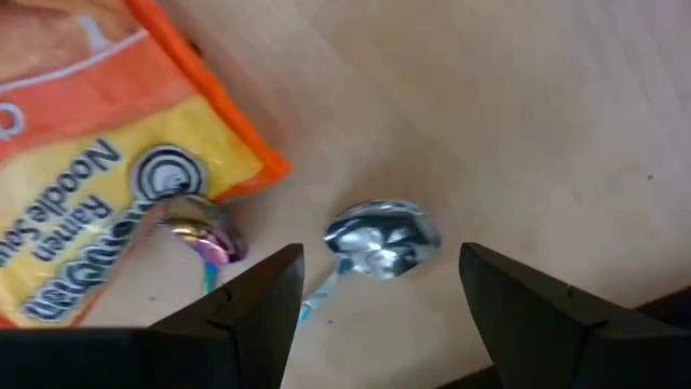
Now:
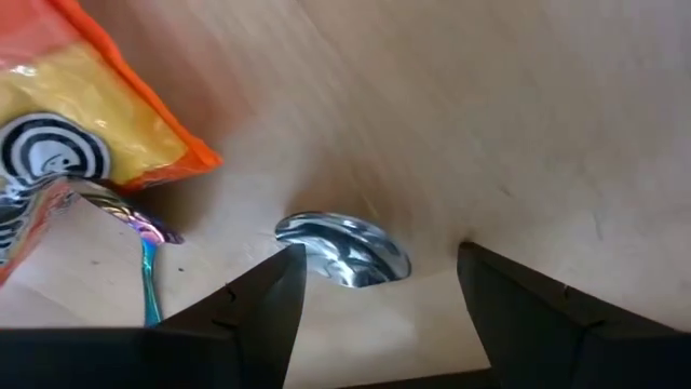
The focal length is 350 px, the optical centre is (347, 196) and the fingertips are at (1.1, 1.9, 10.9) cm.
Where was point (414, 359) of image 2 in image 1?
[448, 357]
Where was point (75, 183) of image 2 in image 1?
[177, 199]
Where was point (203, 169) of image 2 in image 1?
[275, 178]
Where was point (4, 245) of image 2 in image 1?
[109, 263]
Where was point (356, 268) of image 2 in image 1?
[396, 254]
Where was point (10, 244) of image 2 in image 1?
[113, 262]
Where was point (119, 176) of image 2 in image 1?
[210, 192]
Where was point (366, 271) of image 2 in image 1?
[403, 256]
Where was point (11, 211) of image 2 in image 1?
[128, 226]
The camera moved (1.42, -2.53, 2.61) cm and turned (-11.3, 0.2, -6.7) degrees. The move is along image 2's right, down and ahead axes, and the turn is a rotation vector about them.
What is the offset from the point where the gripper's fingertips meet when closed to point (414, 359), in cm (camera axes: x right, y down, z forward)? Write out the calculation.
Match in image 1: (448, 357)
Lens distortion: small
Without the rotation = (448, 357) rotated by (11.3, -0.2, 6.7) degrees = (426, 289)
Disparity in y = 289 - 359 = -70 px
Pixels from centre = 289 - 196 = 93 px
Depth = (focal length * move down - pixels from centre * move ahead) / disparity = (350 * (-2.53) - 93 * 2.61) / (-70) = (-885.5 - 242.73) / (-70) = -1128.23 / (-70) = 16.1 cm
Right of the camera = (x - centre x) * depth / focal length = (414 - 347) * 16.1 / 350 = 3.1 cm
Down from the camera = (y - centre y) * depth / focal length = (359 - 196) * 16.1 / 350 = 7.5 cm
From the fingertips = (right, down, depth) - fingertips = (3.1, 7.5, 16.1) - (1.1, 1.9, 10.9) = (2.0, 5.6, 5.2) cm
Between the fingers? no
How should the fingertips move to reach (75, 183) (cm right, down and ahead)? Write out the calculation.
Match in image 1: (177, 199)
Lens distortion: small
Without the rotation = (177, 199) rotated by (11.3, -0.2, 6.7) degrees = (176, 109)
Disparity in x = 176 - 75 = 101 px
Pixels from centre = 176 - 347 = -171 px
Depth = (focal length * move right - pixels from centre * move ahead) / disparity = (350 * 1.42 - (-171) * 2.61) / 101 = (497 - (-446.31)) / 101 = 943.31 / 101 = 9.3 cm
Right of the camera ~ -7.4 cm
Down from the camera ~ -0.4 cm
From the fingertips = (right, down, depth) - fingertips = (-7.4, -0.4, 9.3) - (1.1, 1.9, 10.9) = (-8.5, -2.3, -1.6) cm
Between the fingers? no
